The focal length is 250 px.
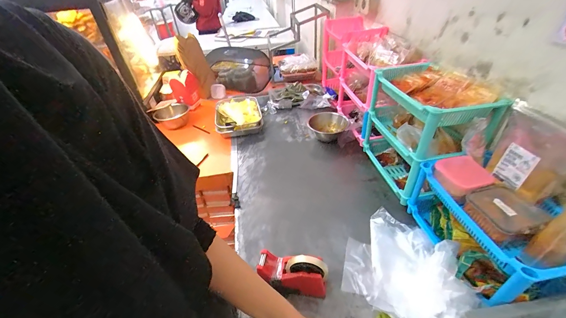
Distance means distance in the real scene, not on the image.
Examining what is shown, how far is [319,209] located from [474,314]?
1.473 ft

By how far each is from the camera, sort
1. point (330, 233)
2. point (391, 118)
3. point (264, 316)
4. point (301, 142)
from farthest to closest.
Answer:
point (301, 142)
point (391, 118)
point (330, 233)
point (264, 316)

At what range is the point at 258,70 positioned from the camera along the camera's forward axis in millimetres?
1939

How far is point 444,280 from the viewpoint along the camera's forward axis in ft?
1.713

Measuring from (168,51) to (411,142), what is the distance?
1892mm

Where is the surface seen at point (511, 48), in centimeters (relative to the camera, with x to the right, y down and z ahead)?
(51.0, -24.6, 56.1)

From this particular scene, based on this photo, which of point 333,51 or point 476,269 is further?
point 333,51

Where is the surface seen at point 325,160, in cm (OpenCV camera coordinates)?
(17.3, 0.6, 102.6)

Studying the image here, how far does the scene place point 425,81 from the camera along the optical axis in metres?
0.755

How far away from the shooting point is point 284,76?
1.767 metres

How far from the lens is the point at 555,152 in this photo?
18.53 inches

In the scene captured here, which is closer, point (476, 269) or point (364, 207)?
point (476, 269)

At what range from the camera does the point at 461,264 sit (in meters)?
0.533

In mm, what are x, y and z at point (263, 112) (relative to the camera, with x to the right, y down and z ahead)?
(-109, -261, 1414)

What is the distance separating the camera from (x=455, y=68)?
722mm

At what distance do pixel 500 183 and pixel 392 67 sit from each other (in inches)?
18.62

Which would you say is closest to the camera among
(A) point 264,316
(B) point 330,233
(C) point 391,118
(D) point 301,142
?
(A) point 264,316

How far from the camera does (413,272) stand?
612 mm

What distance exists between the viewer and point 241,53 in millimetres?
2077

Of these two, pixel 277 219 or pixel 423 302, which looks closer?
pixel 423 302

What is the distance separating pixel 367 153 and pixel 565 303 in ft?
2.069

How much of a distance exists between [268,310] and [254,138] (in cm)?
83.4

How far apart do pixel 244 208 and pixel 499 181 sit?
0.670m
